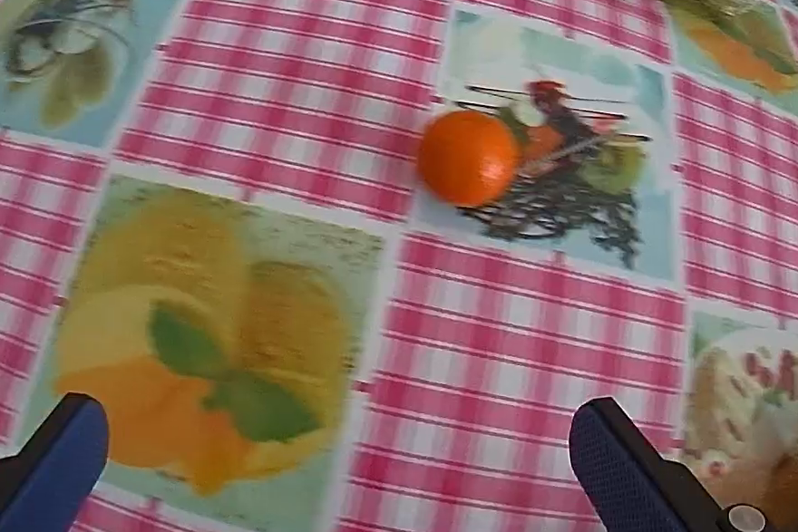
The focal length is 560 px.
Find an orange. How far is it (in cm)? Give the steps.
Location: (468, 155)
Endpoints: (421, 143), (514, 174)
Apparent size = sqrt((514 - 421)^2 + (174 - 143)^2) = 98 px
Physical size: about 3.6 cm
Distance = focal length * physical size / apparent size = 560 * 3.6 / 98 = 20.6 cm
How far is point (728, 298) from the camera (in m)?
0.198
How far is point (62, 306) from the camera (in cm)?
19.3
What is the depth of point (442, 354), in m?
0.190
